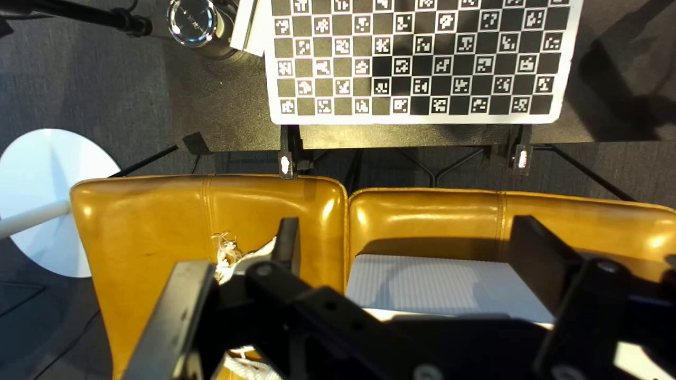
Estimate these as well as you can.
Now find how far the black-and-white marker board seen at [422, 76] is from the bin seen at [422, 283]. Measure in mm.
253
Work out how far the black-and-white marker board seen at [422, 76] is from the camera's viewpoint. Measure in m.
0.384
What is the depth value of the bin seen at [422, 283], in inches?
19.1
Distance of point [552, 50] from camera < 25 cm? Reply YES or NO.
NO
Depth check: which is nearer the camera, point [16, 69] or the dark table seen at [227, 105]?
dark table seen at [227, 105]
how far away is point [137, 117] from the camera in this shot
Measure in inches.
55.8
